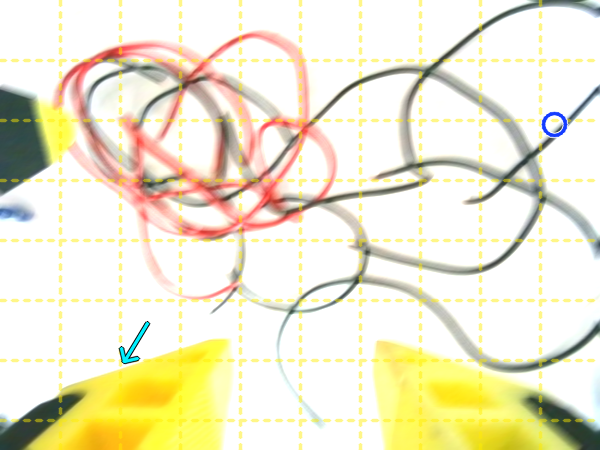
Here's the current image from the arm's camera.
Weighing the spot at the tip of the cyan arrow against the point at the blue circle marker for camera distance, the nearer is the point at the blue circle marker.
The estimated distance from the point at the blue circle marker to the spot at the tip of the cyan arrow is 35.6 centimetres.
